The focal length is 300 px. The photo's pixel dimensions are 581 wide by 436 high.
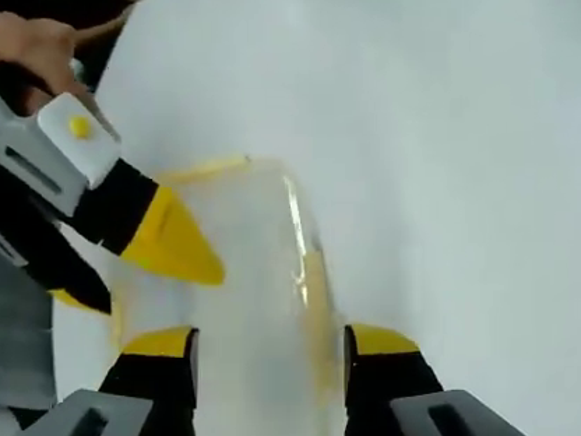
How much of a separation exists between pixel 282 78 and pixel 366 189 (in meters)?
0.138

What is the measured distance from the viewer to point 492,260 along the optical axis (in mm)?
177

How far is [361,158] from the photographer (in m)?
0.221

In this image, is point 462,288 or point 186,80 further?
point 186,80

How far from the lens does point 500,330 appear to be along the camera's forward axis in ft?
0.524

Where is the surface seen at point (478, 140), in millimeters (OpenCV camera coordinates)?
(158, -60, 205)

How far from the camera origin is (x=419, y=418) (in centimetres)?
5.2

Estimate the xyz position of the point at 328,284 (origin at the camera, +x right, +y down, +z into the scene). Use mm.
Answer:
(26, 45, 196)

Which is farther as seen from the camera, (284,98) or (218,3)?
(218,3)

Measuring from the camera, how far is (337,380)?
17.4 centimetres

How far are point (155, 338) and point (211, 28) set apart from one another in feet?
1.226

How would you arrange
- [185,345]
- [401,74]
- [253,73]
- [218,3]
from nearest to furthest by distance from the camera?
[185,345], [401,74], [253,73], [218,3]

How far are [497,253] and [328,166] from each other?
14.7cm

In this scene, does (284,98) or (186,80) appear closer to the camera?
(284,98)

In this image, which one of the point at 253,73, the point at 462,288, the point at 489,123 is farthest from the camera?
the point at 253,73

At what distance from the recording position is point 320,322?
18.9 cm

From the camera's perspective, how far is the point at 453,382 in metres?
0.157

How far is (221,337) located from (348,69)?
0.255 meters

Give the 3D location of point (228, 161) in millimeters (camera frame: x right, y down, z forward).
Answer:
(-52, -47, 242)

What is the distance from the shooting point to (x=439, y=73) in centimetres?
23.1

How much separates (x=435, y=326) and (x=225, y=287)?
150mm

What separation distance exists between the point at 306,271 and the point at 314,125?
0.120 metres

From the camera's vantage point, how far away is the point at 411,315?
17.9 centimetres
